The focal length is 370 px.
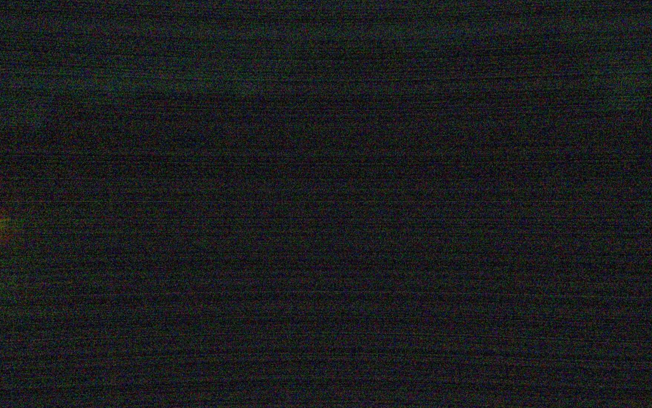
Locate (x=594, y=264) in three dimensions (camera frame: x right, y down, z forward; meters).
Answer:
(7.20, 1.56, 10.03)

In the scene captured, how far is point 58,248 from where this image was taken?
46.6 feet

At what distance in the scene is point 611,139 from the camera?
61.2ft

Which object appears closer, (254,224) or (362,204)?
(362,204)

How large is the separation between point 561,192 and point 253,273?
13.8 metres

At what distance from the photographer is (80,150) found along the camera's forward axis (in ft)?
131

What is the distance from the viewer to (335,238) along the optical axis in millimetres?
14677

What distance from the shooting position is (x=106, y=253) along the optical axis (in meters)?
12.6

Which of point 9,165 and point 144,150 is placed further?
point 9,165

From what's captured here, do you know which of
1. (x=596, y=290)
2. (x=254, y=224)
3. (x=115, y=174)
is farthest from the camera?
(x=115, y=174)

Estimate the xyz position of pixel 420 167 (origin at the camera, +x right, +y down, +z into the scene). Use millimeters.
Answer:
(4985, -1823, 19422)

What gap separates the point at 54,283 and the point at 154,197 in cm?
2276

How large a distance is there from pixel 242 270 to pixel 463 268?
5669mm

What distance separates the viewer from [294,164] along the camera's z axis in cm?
2324

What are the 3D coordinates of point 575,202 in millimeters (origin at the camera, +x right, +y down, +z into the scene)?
(9931, -63, 14899)

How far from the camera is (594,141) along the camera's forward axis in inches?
723

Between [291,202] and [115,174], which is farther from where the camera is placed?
[115,174]

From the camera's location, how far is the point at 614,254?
402 inches

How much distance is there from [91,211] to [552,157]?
32.9 metres

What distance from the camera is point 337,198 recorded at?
1954cm

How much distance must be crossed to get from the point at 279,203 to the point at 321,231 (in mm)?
7268

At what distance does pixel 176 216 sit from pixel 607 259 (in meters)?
19.2

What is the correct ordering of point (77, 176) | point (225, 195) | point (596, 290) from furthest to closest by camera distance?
point (77, 176)
point (225, 195)
point (596, 290)
